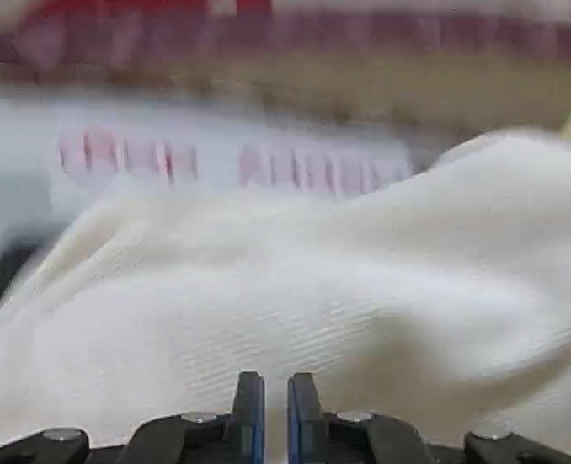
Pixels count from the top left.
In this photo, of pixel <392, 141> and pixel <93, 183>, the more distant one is pixel <392, 141>.
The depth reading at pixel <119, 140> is 43 cm.
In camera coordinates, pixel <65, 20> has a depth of 44 cm.
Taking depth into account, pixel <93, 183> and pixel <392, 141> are 28 cm apart.
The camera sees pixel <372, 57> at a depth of 52 cm.
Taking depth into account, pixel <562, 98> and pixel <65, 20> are 48 cm apart.
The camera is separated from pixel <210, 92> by 51 cm.
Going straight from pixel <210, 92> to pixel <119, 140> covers 11 cm.
